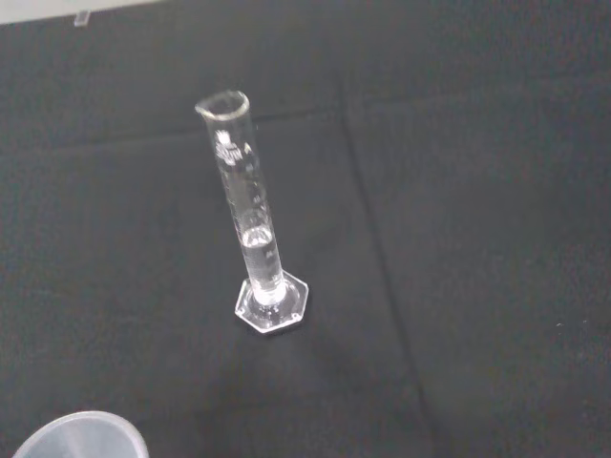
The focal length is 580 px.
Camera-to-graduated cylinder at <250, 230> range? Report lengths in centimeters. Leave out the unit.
40.4
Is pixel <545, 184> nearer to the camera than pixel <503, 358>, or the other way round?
pixel <503, 358>
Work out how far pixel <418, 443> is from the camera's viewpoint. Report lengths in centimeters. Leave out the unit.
39.0
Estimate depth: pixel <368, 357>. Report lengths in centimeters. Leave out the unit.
43.7
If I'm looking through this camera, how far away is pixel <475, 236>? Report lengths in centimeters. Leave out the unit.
51.0
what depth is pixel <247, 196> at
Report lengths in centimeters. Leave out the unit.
37.9
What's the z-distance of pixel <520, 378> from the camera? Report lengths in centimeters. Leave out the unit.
41.5
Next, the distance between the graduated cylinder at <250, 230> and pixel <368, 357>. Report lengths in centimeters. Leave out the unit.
13.2
